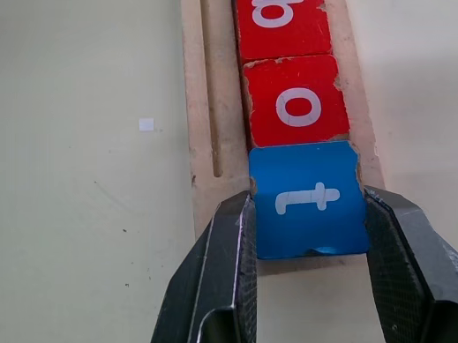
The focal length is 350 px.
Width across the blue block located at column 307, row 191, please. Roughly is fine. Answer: 29 mm
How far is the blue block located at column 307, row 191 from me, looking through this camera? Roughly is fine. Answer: 96 mm
